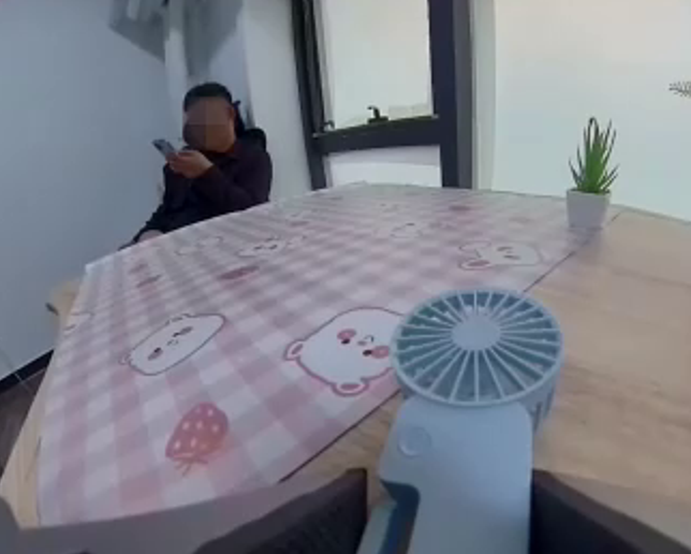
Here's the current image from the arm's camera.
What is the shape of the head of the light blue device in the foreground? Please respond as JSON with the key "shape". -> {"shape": "round"}
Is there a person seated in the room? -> Yes, a person is seated on the far left side of the table.
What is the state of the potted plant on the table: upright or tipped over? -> Upright
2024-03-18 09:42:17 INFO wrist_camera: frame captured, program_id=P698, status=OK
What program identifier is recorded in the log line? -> The program identifier recorded in the log line is P698.
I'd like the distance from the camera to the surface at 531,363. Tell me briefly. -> Looks like 9cm.
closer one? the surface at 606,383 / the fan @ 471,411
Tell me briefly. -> The fan @ 471,411 is in front.
